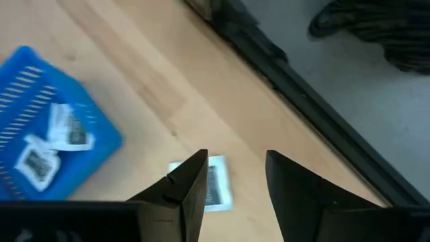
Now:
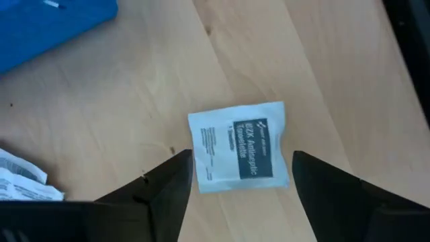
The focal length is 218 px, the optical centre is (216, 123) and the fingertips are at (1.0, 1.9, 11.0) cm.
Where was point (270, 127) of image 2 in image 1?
[216, 171]
